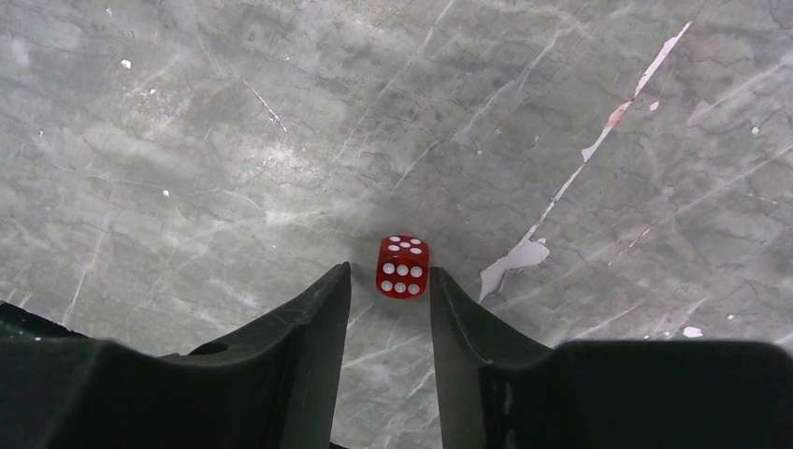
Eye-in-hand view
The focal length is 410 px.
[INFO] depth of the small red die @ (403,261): 14.0 centimetres
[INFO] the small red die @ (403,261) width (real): 1.8 centimetres
